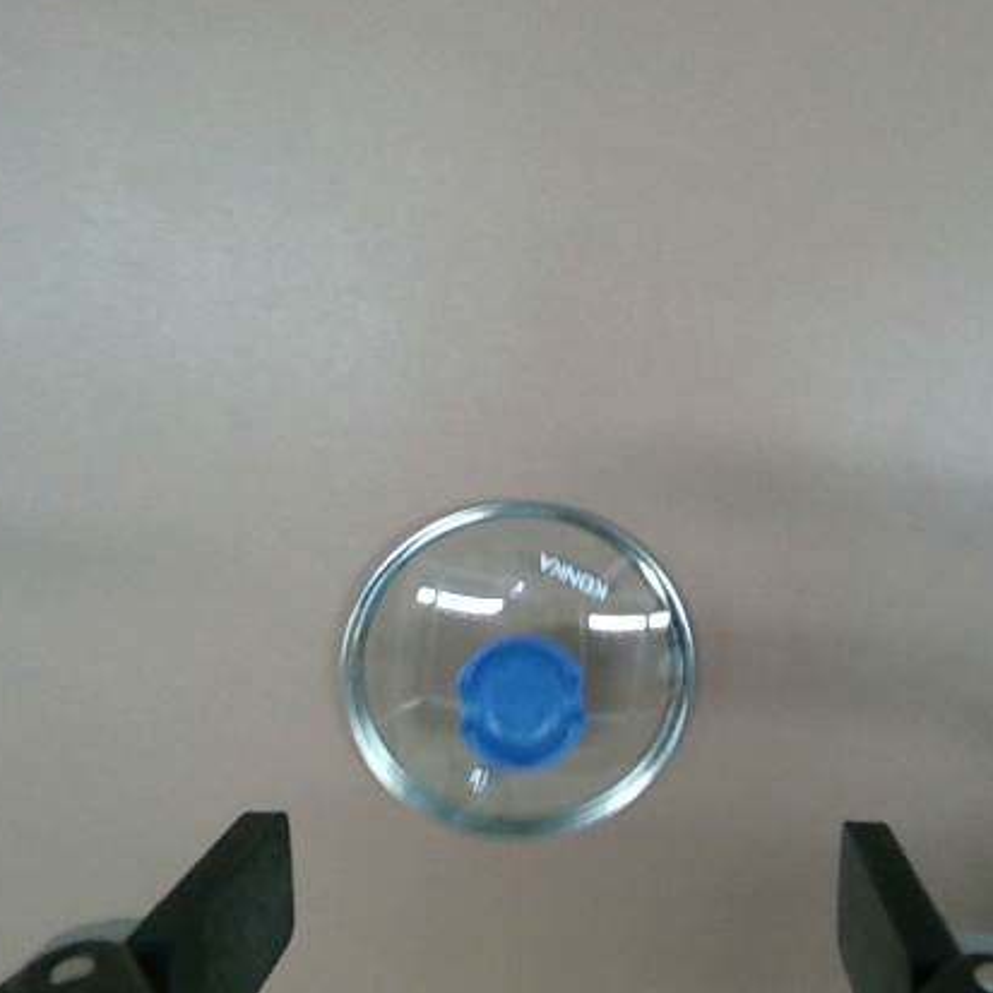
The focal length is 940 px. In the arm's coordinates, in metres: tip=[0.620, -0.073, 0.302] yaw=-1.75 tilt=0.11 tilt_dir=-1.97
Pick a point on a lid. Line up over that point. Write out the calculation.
Lid: at (520, 698)
Going straight down, the gripper lands at: (537, 581)
Gap right in the image ≈ -0.009 m
Gap up in the image ≈ -0.043 m
Image right, in the arm's axes = (cos(yaw), sin(yaw)) = (cos(-1.75), sin(-1.75)) = (-0.178, -0.984)
Image up, in the arm's axes = (-sin(yaw), cos(yaw)) = (0.984, -0.178)
Move = gap right × image right + gap up × image up = -0.009 × (-0.178, -0.984) + (-0.043) × (0.984, -0.178) = (-0.041, 0.017) m
New position = tip + move = (0.620, -0.073) + (-0.041, 0.017) = (0.579, -0.056) m
Length of the move = √((-0.041)² + 0.017²) = 0.044 m
Lined up before the move (within 0.02 m)? 0.044 ≥ 0.02, so no
